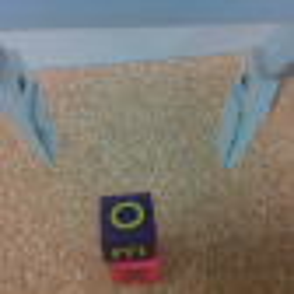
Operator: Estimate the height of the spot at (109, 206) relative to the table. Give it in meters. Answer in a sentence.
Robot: Relative to the table, the height of the spot at (109, 206) is 0.070 m.
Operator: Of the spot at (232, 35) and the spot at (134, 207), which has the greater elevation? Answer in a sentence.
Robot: The one that's higher is the spot at (134, 207).
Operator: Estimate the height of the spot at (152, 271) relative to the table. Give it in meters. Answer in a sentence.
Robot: The spot at (152, 271) is 0.021 m above the table.
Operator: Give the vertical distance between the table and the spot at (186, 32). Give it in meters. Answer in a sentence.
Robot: Measured up from the table, the spot at (186, 32) is at 0.026 m.
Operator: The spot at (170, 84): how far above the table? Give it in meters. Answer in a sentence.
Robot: Relative to the table, the height of the spot at (170, 84) is 0.000 m.
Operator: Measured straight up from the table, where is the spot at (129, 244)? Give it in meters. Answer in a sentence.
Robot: Relative to the table, the height of the spot at (129, 244) is 0.063 m.
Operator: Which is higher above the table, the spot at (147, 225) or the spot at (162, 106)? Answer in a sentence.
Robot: Of the spot at (147, 225) and the spot at (162, 106), the spot at (147, 225) is higher.
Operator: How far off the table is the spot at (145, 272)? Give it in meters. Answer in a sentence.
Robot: The spot at (145, 272) is 0.019 m above the table.
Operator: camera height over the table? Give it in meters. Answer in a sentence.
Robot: The camera is 0.283 m above the table.
